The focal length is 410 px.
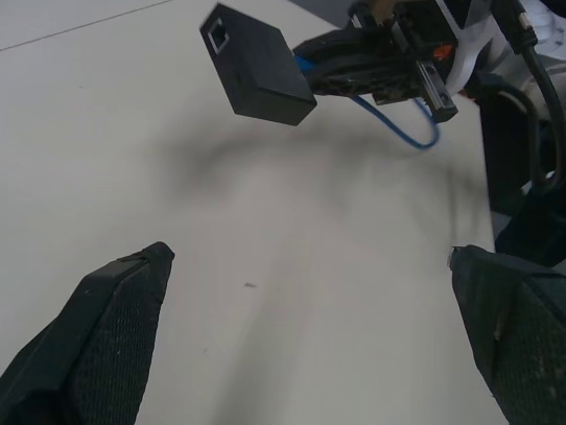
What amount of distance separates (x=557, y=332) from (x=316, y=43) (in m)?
0.219

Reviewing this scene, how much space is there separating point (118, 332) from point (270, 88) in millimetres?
153

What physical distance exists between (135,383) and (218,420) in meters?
0.123

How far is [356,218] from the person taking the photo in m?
0.321

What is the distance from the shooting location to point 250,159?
1.056 feet

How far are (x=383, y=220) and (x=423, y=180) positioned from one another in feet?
0.298

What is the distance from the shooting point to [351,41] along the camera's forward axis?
0.247 metres

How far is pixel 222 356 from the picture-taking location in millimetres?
207

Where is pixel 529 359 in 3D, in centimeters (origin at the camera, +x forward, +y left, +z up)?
(6.9, -4.2, -2.5)

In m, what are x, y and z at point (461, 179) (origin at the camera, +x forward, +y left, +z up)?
(0.423, -0.182, 0.034)

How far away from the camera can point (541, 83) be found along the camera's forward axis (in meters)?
0.240

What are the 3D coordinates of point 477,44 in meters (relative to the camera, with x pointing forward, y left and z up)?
(0.251, -0.117, 0.101)

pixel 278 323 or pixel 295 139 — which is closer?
pixel 278 323

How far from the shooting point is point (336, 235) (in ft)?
0.982

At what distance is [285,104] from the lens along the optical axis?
0.208m

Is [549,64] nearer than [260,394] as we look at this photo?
No

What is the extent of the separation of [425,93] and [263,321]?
16.1cm

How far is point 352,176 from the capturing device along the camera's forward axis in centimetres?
35.7

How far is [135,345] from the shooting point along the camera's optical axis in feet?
0.254

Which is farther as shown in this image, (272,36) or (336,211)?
(336,211)
